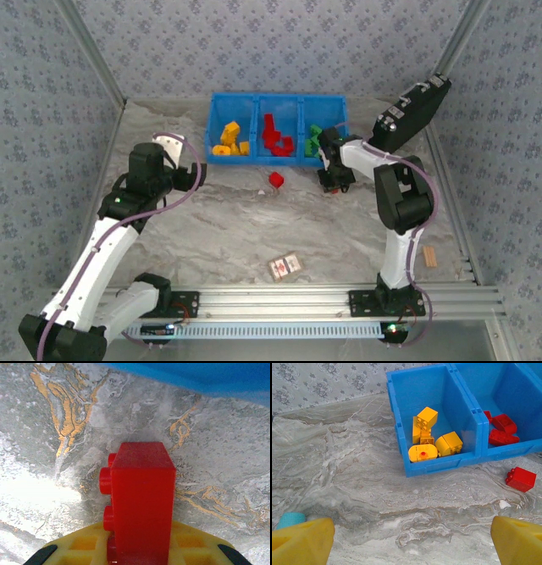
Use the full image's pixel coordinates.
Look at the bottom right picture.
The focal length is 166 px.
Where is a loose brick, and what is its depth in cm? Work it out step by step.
Pixel: (521, 478)
Edge pixels: (517, 489), (524, 469)
Apparent size = √((524 − 517)² + (489 − 469)²) = 21 px
Physical size ≈ 4.4 cm
Distance from the camera = focal length × physical size / apparent size = 166 × 4.4 / 21 = 34.8 cm
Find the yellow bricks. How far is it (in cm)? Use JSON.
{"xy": [444, 445], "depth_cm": 34.0}
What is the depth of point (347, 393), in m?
0.523
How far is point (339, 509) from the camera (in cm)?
34.4
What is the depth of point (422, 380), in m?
0.405
